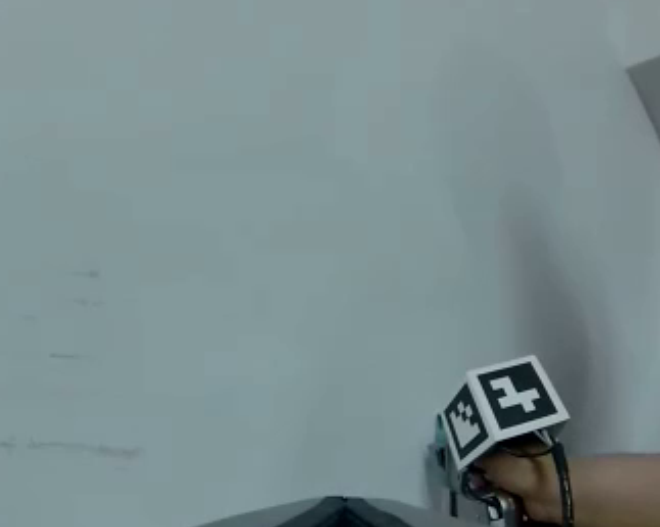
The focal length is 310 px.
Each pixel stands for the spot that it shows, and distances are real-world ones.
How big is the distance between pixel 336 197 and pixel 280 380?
0.20 metres

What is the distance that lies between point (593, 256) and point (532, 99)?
25.7 cm

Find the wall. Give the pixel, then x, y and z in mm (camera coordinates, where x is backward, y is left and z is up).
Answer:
(319, 370), at (-319, 12, -115)

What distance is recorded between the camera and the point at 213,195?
309 mm

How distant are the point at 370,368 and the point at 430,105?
0.32 m

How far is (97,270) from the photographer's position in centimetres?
28.0

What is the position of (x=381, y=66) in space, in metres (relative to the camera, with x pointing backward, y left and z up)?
(-0.354, -0.057, 0.236)

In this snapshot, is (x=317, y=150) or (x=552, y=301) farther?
(x=552, y=301)

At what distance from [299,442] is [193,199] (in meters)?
0.29

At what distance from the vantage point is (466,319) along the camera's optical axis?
0.36 m

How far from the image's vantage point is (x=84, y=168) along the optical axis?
282 millimetres

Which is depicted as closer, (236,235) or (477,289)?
(236,235)

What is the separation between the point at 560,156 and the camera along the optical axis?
0.41m

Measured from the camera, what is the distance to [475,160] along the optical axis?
0.37 meters

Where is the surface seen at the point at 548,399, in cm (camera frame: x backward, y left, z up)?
(-19.2, -17.2, -9.6)

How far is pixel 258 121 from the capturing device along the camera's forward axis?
12.69 inches

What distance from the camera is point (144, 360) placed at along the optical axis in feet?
0.93
